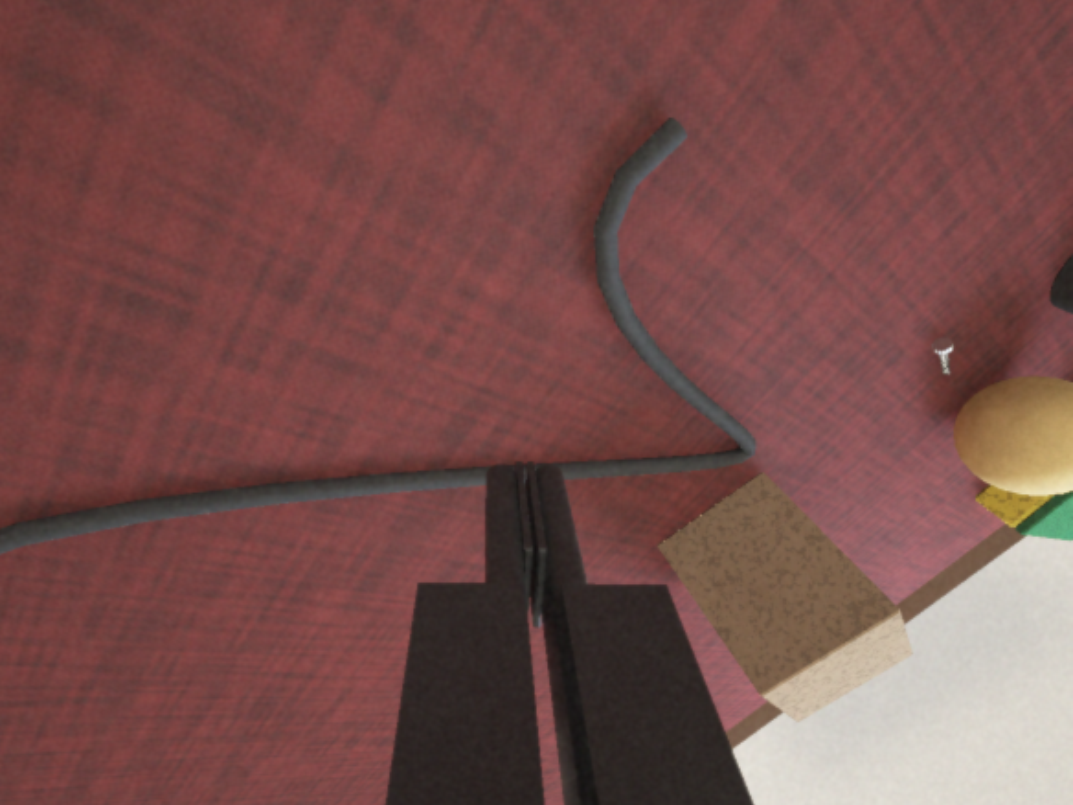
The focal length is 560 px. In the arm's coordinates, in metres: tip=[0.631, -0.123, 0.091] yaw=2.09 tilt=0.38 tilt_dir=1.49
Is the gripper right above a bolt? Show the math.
Bolt: pixel (941, 351)
Where the gripper would land: (457, 366)
Error right in the picture ≈ 0.213 m
Error up in the picture ≈ -0.030 m (measured in the arm's xy plane; from this camera angle, the point appears above the landing spot)
Picture right, in the arm's axes = (cos(yaw), sin(yaw)) = (cos(2.09), sin(2.09)) = (-0.496, 0.868)
Picture up, in the arm's axes = (-sin(yaw), cos(yaw)) = (-0.868, -0.496)
Move = error right × picture right + error up × picture up = 0.213 × (-0.496, 0.868) + (-0.030) × (-0.868, -0.496) = (-0.080, 0.200) m
Target = tip + move = (0.631, -0.123) + (-0.080, 0.200) = (0.551, 0.077) m
Length of the move = √((-0.080)² + 0.200²) = 0.215 m
Lined up (within 0.02 m)? 0.215 ≥ 0.02, so no
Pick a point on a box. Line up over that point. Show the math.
Box: pixel (787, 600)
Where the gripper would land: (457, 366)
Error right in the picture ≈ 0.124 m
Error up in the picture ≈ -0.107 m
Picture right, in the arm's axes = (cos(yaw), sin(yaw)) = (cos(2.09), sin(2.09)) = (-0.496, 0.868)
Picture up, in the arm's axes = (-sin(yaw), cos(yaw)) = (-0.868, -0.496)
Move = error right × picture right + error up × picture up = 0.124 × (-0.496, 0.868) + (-0.107) × (-0.868, -0.496) = (0.031, 0.161) m
Target = tip + move = (0.631, -0.123) + (0.031, 0.161) = (0.662, 0.038) m
Length of the move = √(0.031² + 0.161²) = 0.164 m
Lined up to begin with (within 0.02 m)? 0.164 ≥ 0.02, so no
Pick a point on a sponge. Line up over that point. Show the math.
Sponge: pixel (1031, 511)
Where the gripper would land: (457, 366)
Error right in the picture ≈ 0.355 m
Error up in the picture ≈ -0.159 m
Picture right, in the arm's axes = (cos(yaw), sin(yaw)) = (cos(2.09), sin(2.09)) = (-0.496, 0.868)
Picture up, in the arm's axes = (-sin(yaw), cos(yaw)) = (-0.868, -0.496)
Move = error right × picture right + error up × picture up = 0.355 × (-0.496, 0.868) + (-0.159) × (-0.868, -0.496) = (-0.038, 0.387) m
Target = tip + move = (0.631, -0.123) + (-0.038, 0.387) = (0.593, 0.264) m
Length of the move = √((-0.038)² + 0.387²) = 0.389 m
Lined up to begin with (within 0.02 m)? 0.389 ≥ 0.02, so no
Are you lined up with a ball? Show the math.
Ball: pixel (1020, 434)
Where the gripper would land: (457, 366)
Error right in the picture ≈ 0.250 m
Error up in the picture ≈ -0.063 m
Picture right, in the arm's axes = (cos(yaw), sin(yaw)) = (cos(2.09), sin(2.09)) = (-0.496, 0.868)
Picture up, in the arm's axes = (-sin(yaw), cos(yaw)) = (-0.868, -0.496)
Move = error right × picture right + error up × picture up = 0.250 × (-0.496, 0.868) + (-0.063) × (-0.868, -0.496) = (-0.069, 0.248) m
Target = tip + move = (0.631, -0.123) + (-0.069, 0.248) = (0.562, 0.125) m
Length of the move = √((-0.069)² + 0.248²) = 0.257 m
Lined up (within 0.02 m)? 0.257 ≥ 0.02, so no
